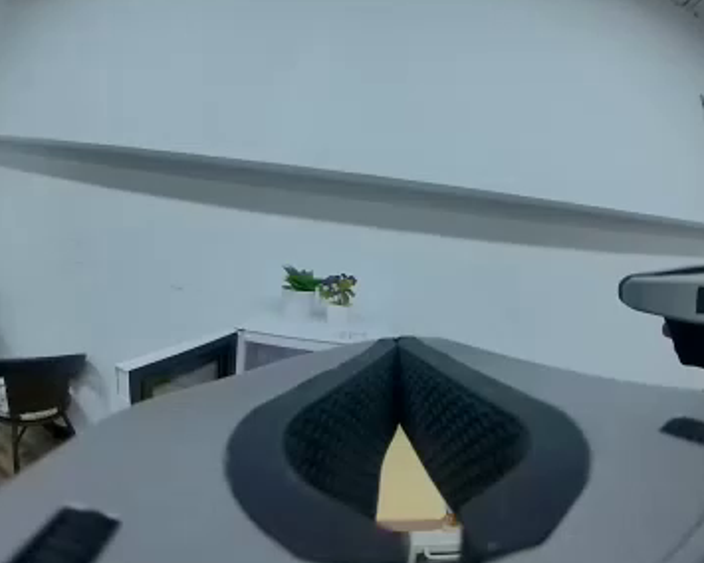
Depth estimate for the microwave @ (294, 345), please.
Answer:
32.8 in
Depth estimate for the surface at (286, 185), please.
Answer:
43.5 in
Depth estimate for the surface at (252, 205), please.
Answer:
44.1 in
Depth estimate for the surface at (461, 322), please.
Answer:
44.3 in
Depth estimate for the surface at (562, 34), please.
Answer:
32.3 in
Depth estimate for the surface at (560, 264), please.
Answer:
42.8 in
